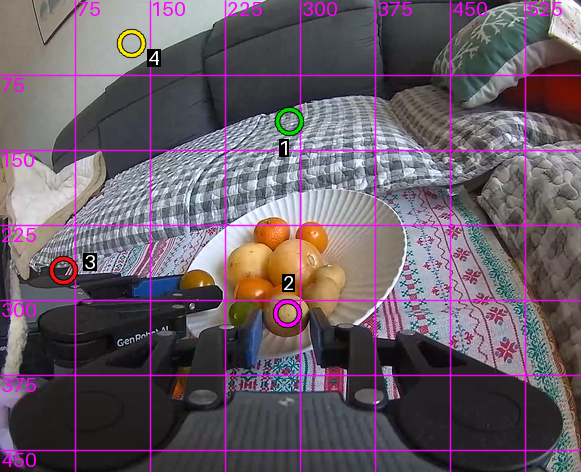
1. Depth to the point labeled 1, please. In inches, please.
25.5
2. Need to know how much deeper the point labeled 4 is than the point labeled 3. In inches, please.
15.3
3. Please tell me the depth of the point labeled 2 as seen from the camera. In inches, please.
5.3
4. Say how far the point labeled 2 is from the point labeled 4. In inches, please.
57.1
